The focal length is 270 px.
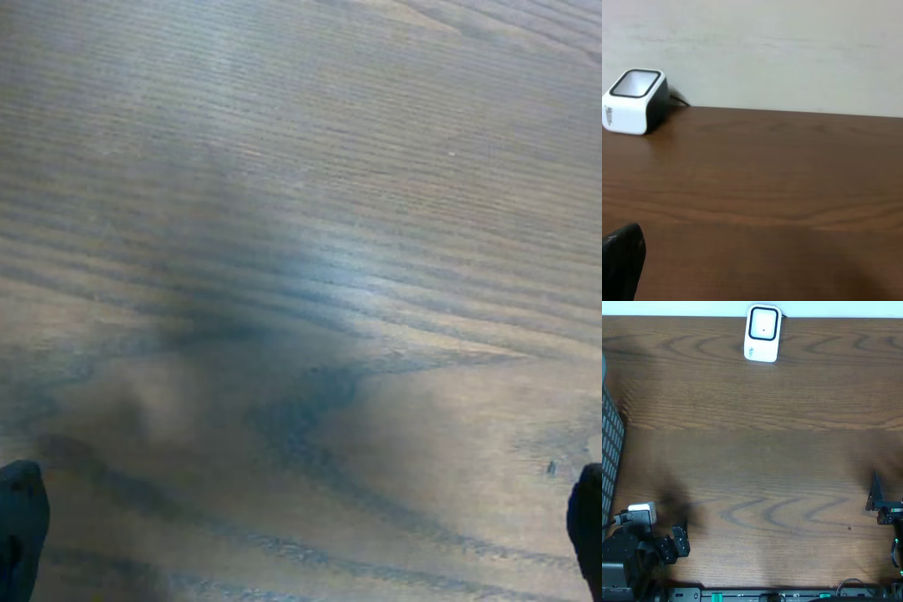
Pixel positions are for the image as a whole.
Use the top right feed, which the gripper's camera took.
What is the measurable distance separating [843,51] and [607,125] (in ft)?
1.552

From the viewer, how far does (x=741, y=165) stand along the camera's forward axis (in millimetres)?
431

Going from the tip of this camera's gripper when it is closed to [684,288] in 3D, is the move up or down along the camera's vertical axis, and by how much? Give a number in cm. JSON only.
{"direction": "down", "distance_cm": 9.4}

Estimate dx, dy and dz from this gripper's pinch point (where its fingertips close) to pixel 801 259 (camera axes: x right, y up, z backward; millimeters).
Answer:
(43, -80, -187)

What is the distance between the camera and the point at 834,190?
37.5cm

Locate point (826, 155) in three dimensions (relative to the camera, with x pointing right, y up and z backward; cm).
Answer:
(12.8, -0.8, -45.6)

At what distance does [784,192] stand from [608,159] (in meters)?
0.282

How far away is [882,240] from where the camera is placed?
0.983 feet

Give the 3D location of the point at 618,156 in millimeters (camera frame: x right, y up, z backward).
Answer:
(-211, -9, -455)

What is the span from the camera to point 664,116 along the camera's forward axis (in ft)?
1.909

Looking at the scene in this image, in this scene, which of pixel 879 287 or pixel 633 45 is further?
pixel 633 45

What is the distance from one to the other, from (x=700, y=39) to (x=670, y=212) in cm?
36.6

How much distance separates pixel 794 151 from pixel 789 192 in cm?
11.3

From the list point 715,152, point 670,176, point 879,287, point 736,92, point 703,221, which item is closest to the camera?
point 879,287

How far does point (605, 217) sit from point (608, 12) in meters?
0.418

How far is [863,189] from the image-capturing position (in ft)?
1.242

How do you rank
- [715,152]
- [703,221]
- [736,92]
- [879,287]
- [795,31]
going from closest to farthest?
[879,287] → [703,221] → [715,152] → [795,31] → [736,92]

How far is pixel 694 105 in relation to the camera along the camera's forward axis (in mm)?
634

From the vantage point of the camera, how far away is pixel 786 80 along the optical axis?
1.913ft

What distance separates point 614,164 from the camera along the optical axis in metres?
0.435

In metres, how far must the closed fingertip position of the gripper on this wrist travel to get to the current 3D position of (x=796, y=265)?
0.202

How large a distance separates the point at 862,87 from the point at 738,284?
0.486 meters

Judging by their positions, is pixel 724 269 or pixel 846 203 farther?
pixel 846 203

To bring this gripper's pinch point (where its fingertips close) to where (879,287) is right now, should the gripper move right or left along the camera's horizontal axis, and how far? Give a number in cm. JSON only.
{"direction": "right", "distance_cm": 11.4}

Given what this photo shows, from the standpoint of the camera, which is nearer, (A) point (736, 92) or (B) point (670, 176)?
(B) point (670, 176)

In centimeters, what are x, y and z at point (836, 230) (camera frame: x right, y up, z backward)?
(10.1, -9.5, -31.5)

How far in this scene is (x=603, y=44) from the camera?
0.581 meters
